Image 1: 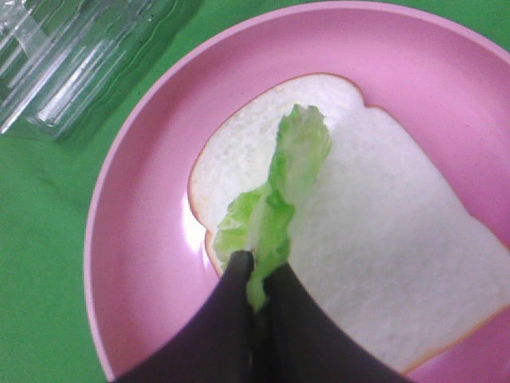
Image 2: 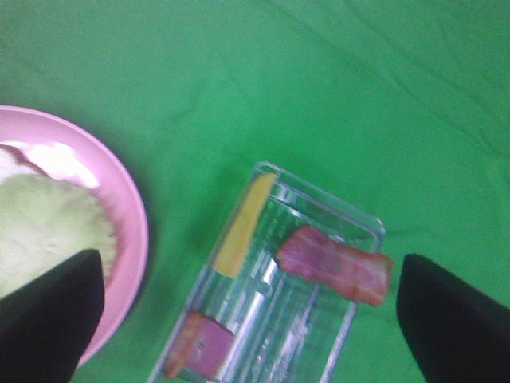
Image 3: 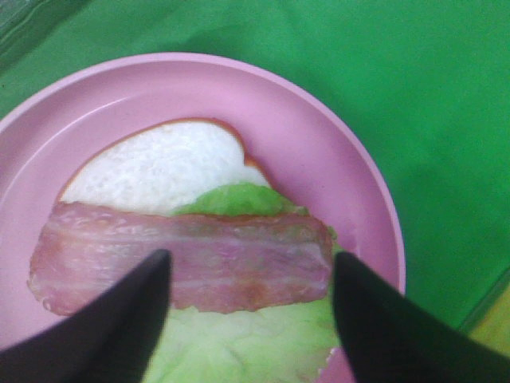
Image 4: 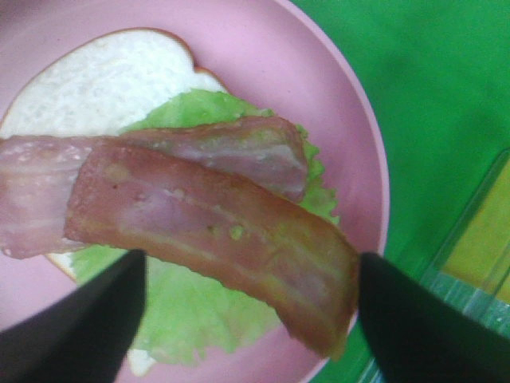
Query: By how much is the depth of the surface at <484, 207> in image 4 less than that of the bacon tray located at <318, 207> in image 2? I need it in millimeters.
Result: 149 millimeters
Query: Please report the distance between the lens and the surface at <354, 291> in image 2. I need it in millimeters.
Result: About 340 millimeters
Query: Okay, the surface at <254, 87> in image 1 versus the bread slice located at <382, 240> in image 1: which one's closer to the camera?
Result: The bread slice located at <382, 240> in image 1
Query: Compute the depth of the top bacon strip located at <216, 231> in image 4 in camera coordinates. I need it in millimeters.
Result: About 124 millimeters
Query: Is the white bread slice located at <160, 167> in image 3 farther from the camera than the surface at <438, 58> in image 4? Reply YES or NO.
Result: NO
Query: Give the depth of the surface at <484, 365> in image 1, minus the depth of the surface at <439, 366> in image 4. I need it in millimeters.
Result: 77 millimeters
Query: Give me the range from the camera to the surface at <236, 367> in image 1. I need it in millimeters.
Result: About 63 millimeters
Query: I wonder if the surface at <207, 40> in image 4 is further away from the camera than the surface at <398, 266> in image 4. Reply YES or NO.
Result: NO
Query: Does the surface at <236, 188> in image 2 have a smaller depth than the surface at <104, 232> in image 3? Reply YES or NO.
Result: NO
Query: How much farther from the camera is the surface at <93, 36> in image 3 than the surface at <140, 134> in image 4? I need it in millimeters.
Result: 30 millimeters
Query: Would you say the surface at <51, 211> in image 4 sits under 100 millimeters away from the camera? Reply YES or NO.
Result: NO
